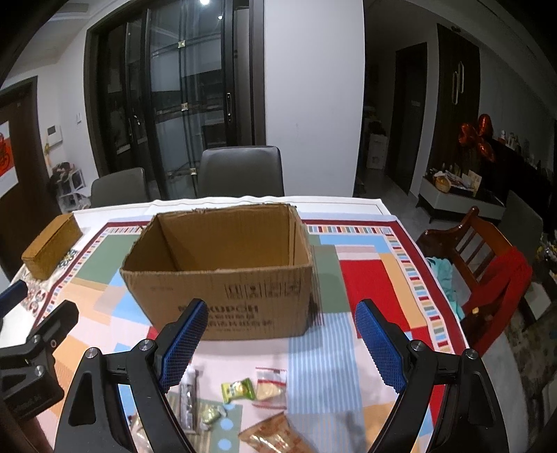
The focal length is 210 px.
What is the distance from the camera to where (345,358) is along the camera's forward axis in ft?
0.899

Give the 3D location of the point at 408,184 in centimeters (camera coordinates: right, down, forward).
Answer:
(167.9, -73.5, 241.6)

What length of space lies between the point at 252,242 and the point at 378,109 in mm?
3763

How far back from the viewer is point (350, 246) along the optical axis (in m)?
0.483

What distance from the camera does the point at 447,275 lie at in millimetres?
554

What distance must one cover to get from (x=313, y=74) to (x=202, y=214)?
1162 millimetres

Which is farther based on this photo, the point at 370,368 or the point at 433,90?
the point at 433,90

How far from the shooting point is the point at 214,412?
200mm

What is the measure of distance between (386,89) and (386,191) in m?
1.811

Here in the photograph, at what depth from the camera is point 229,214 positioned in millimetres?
332

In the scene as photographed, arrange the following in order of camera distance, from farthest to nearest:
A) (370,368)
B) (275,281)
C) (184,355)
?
(370,368) → (275,281) → (184,355)

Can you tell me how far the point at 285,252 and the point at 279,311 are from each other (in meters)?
0.145

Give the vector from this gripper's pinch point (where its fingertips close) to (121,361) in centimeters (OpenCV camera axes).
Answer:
(-6.3, 1.1, -7.3)

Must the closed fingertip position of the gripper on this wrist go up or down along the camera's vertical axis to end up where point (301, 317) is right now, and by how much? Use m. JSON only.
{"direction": "down", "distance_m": 0.064}

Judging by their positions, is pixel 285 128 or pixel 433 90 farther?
pixel 433 90

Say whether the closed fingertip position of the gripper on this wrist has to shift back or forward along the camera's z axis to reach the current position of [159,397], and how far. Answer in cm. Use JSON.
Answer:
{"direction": "back", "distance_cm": 8.5}

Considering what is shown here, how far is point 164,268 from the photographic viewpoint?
33.1 centimetres

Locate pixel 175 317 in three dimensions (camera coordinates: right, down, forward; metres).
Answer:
(-0.142, 0.103, 0.251)

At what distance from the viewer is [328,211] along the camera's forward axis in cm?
61.9

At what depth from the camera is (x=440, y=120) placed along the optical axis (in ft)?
5.086

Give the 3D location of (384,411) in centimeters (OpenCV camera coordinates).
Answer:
(13.9, 23.3, 19.7)

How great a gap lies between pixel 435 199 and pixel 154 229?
7.626 ft

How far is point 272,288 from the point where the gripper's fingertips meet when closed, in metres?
0.100

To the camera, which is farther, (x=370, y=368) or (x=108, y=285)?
(x=108, y=285)

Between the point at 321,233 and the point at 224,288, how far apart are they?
0.352m

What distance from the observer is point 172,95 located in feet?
3.688

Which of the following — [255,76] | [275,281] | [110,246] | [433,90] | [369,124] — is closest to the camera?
[275,281]
